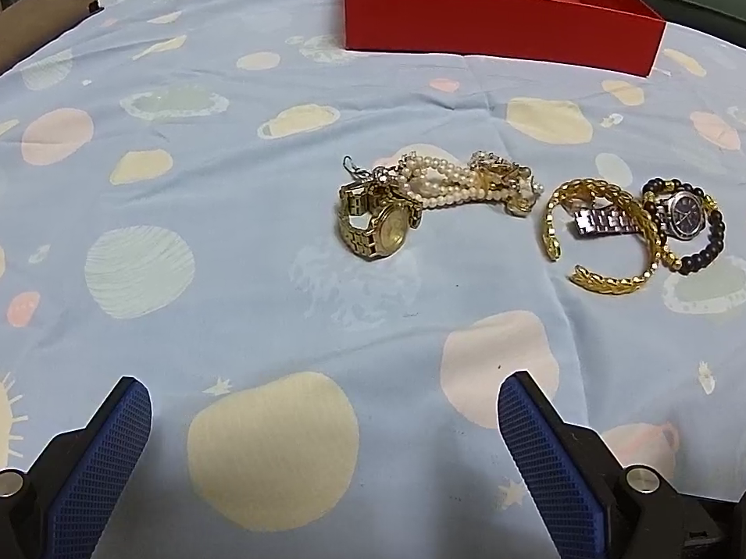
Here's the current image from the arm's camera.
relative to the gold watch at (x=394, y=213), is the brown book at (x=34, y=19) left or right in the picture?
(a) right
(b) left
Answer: b
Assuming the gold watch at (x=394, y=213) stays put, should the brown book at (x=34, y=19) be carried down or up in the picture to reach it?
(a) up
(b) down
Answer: b
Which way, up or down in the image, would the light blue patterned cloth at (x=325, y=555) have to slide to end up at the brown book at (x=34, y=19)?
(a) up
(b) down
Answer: a
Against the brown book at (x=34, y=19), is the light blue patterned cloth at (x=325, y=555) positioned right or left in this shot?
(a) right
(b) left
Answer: a
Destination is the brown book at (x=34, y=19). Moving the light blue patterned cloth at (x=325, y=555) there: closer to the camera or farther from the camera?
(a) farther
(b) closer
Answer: a
